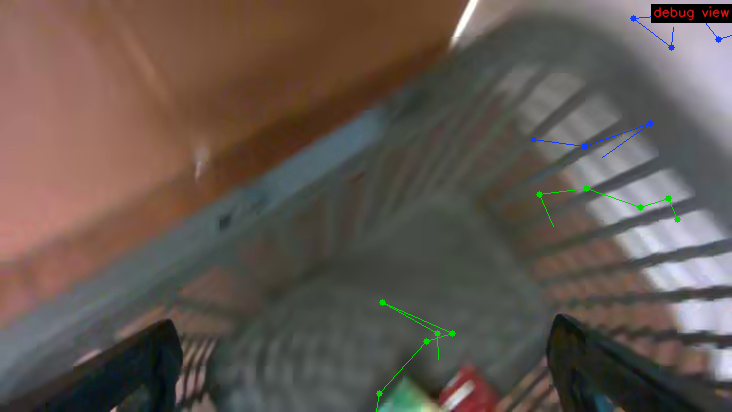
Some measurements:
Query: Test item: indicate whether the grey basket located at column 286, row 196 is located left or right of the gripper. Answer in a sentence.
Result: Relative to the end effector, the grey basket located at column 286, row 196 falls on the left.
